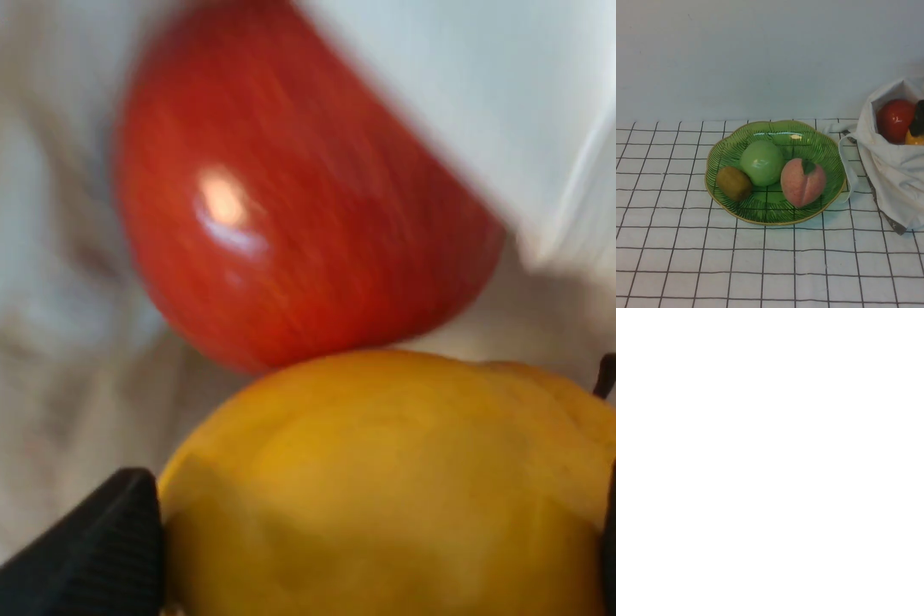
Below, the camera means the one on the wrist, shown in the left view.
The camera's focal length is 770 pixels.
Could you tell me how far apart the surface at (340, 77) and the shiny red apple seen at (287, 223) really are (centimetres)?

approximately 2.6cm

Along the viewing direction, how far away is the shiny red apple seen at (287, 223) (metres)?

approximately 0.135m

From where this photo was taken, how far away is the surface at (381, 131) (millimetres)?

approximately 133mm

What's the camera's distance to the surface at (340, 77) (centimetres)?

approximately 13.3cm

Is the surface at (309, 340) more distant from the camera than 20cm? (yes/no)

no

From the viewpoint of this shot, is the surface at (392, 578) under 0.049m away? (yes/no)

no

